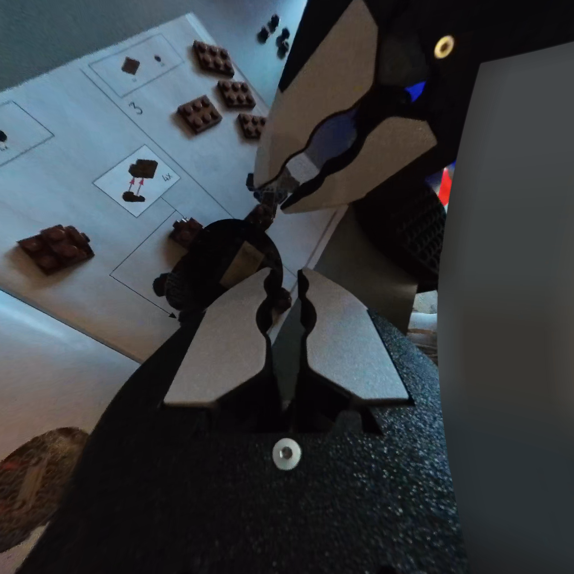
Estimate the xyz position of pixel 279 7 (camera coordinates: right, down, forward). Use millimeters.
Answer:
(-6, -247, 213)

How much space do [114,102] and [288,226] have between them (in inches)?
4.79

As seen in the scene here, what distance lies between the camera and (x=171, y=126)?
5.68 inches

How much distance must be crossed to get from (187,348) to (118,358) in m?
0.060

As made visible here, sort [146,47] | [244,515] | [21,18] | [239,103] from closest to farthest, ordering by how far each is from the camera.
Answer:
1. [244,515]
2. [21,18]
3. [146,47]
4. [239,103]

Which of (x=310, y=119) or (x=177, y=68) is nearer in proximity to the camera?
(x=310, y=119)

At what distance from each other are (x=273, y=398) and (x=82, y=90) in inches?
7.92

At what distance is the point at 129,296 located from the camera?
0.121m

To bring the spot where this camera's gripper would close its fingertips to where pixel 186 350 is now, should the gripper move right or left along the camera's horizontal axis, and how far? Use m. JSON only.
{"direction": "left", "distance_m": 0.033}

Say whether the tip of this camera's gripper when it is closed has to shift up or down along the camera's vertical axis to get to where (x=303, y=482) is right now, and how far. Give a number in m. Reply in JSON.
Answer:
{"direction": "down", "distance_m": 0.046}

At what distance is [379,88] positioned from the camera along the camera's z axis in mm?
118

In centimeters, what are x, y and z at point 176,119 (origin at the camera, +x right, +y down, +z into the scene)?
(-6.7, -10.2, 14.7)

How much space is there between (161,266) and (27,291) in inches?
2.04

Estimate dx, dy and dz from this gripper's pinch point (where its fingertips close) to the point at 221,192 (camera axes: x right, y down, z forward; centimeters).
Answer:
(-4.3, -5.3, 1.4)

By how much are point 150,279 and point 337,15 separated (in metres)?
0.137

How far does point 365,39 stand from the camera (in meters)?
0.092

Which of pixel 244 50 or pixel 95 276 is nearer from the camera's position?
pixel 95 276

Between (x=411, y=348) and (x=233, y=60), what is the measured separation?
8.86 inches

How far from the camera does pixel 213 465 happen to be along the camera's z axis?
0.158ft

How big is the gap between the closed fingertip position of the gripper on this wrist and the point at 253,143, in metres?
0.106

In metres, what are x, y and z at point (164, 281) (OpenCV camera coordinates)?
(-0.067, -0.003, 0.131)

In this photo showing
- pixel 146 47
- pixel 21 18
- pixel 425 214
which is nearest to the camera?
pixel 21 18

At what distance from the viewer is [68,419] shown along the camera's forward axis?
0.098 metres

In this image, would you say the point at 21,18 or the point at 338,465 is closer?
the point at 338,465

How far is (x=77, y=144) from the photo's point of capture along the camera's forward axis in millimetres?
116

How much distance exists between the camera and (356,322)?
3.48 inches

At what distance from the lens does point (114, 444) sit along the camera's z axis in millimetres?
55
